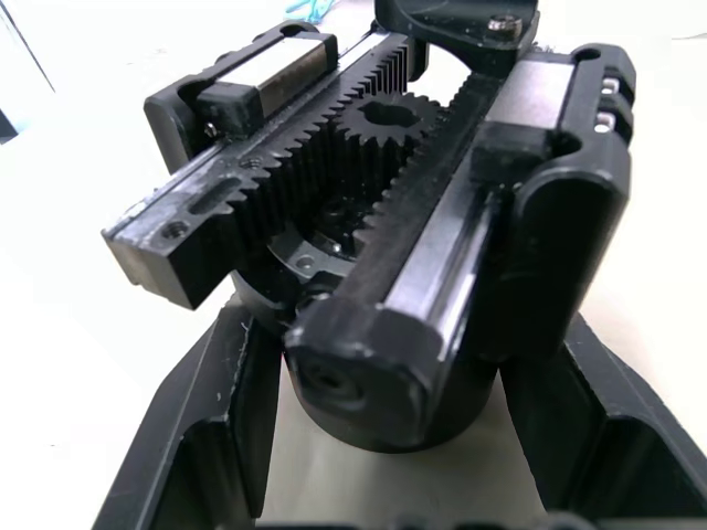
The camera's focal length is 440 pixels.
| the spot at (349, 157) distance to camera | 7 cm |
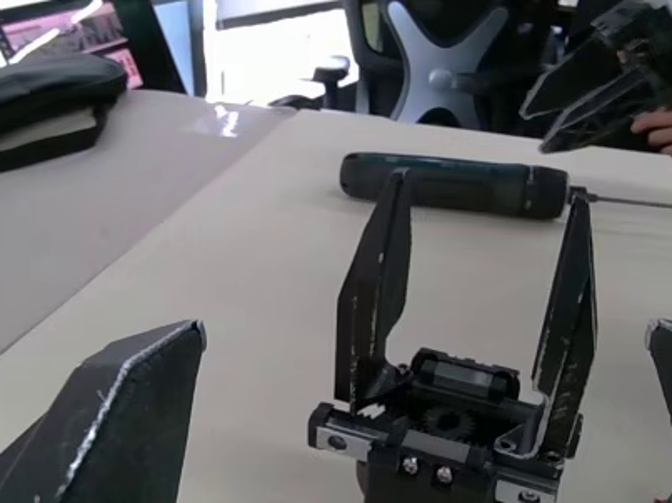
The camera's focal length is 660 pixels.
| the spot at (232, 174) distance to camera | 57 cm |
